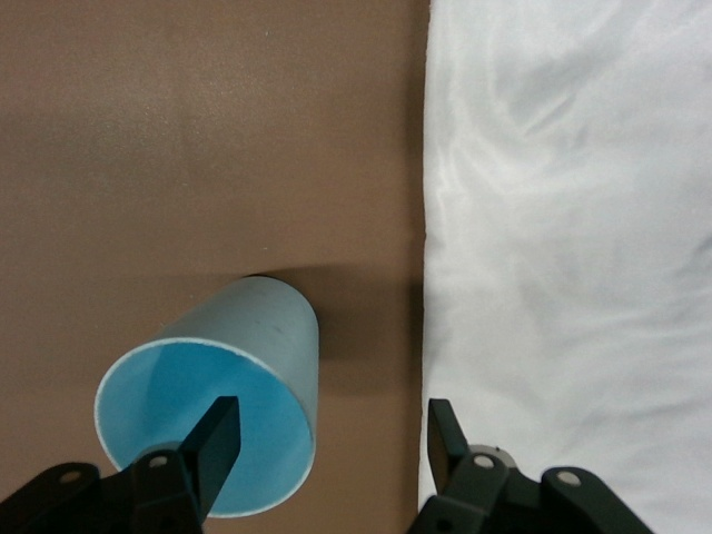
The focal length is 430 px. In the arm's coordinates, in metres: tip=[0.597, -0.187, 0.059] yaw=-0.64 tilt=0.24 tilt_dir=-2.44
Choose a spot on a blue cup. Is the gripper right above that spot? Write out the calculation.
Blue cup: pixel (200, 389)
Where the gripper would land: (346, 352)
Gap right in the picture: about -0.064 m
Gap up in the picture: about -0.001 m
Picture right, in the arm's axes = (cos(yaw), sin(yaw)) = (cos(-0.64), sin(-0.64)) = (0.802, -0.597)
Picture up, in the arm's axes = (-sin(yaw), cos(yaw)) = (0.597, 0.802)
Move = gap right * picture right + gap up * picture up = -0.064 * (0.802, -0.597) + (-0.001) * (0.597, 0.802) = (-0.052, 0.037) m
New position = tip + move = (0.597, -0.187) + (-0.052, 0.037) = (0.545, -0.150) m
Distance to move = sqrt((-0.052)^2 + 0.037^2) = 0.064 m
Lined up (within 0.02 m)? 0.064 >= 0.02, so no
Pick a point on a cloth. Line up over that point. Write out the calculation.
Cloth: pixel (577, 221)
Where the gripper would land: (346, 352)
Gap right in the picture: about 0.104 m
Gap up in the picture: about 0.071 m
Picture right, in the arm's axes = (cos(yaw), sin(yaw)) = (cos(-0.64), sin(-0.64)) = (0.802, -0.597)
Picture up, in the arm's axes = (-sin(yaw), cos(yaw)) = (0.597, 0.802)
Move = gap right * picture right + gap up * picture up = 0.104 * (0.802, -0.597) + 0.071 * (0.597, 0.802) = (0.126, -0.005) m
New position = tip + move = (0.597, -0.187) + (0.126, -0.005) = (0.723, -0.192) m
Distance to move = sqrt(0.126^2 + (-0.005)^2) = 0.126 m
Lined up before the move (within 0.02 m)? 0.126 >= 0.02, so no
